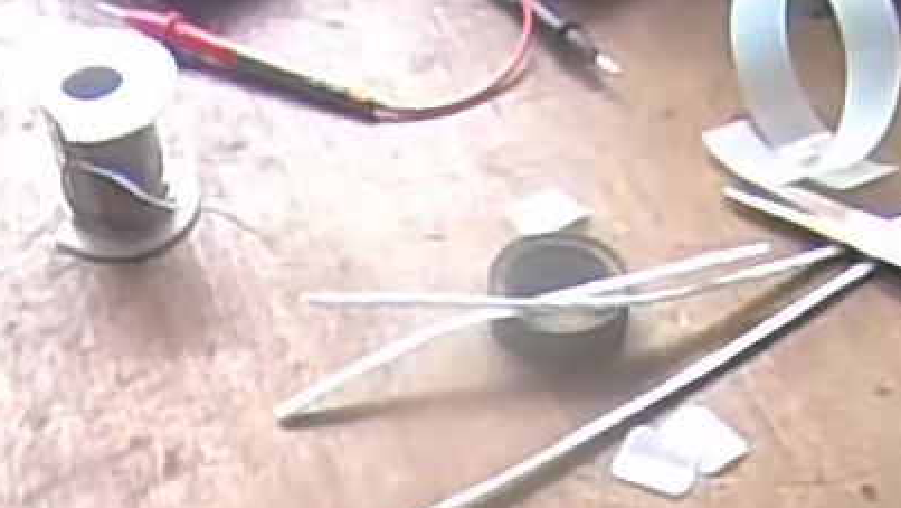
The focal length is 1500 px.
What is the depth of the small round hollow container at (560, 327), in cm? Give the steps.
Endpoints: (491, 324), (628, 323)
True size ≈ 4.5 cm
Apparent size = √((628 - 491)² + (324 - 323)²) = 137 px
Depth = focal length · true size / apparent size = 1500 · 4.5 / 137 = 49.3 cm
